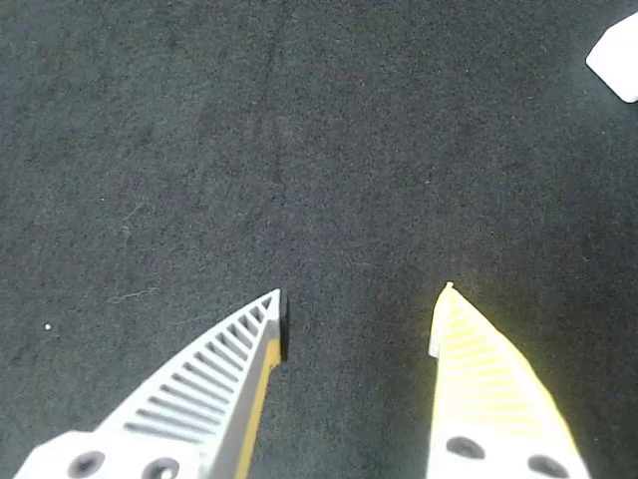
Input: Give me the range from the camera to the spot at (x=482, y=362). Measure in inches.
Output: The camera is 4 inches from the spot at (x=482, y=362).
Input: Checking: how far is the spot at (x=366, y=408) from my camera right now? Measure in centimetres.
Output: It's 17 centimetres away.
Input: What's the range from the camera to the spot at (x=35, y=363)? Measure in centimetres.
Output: It's about 19 centimetres away.
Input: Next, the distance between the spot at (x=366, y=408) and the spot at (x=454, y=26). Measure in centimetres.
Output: 18 centimetres
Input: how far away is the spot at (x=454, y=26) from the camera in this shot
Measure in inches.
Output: 9 inches or so.
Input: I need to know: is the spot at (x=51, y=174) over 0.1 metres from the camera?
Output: yes
